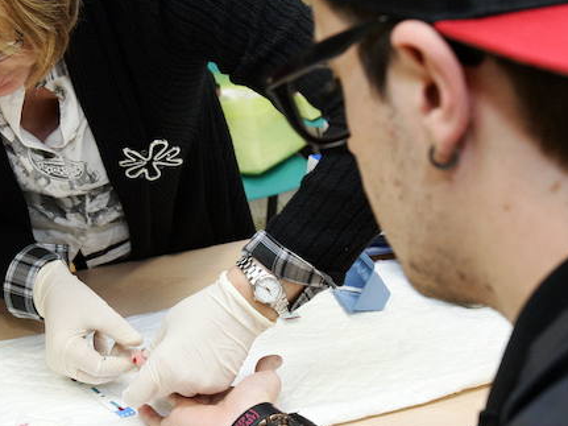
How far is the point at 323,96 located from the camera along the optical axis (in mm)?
1167

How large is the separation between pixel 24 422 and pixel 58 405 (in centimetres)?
5

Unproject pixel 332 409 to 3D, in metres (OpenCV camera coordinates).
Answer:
(0.05, 0.22, 1.23)

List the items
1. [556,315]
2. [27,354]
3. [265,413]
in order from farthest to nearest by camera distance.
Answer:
[27,354]
[265,413]
[556,315]

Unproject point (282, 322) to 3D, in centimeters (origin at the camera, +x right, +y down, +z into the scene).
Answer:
(0, 14, 144)

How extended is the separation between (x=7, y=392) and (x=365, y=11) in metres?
0.79

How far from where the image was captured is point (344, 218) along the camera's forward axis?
4.17 feet

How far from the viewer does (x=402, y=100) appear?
0.66 metres

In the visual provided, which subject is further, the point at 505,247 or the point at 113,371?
the point at 113,371

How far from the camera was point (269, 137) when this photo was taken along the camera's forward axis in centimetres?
277

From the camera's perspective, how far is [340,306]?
4.82 ft

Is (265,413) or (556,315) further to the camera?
(265,413)

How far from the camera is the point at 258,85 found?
4.06ft

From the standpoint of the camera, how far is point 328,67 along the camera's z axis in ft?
2.54

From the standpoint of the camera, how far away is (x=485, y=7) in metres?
0.60

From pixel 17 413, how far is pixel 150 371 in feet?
0.53

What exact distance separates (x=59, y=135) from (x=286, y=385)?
0.45m

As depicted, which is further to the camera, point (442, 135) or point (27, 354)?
point (27, 354)

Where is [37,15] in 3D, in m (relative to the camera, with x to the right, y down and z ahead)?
(-0.27, -0.21, 1.17)

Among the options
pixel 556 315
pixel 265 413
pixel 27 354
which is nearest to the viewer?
pixel 556 315

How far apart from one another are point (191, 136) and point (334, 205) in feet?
1.10

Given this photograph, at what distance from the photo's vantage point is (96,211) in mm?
1525

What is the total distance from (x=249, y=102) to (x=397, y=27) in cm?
211
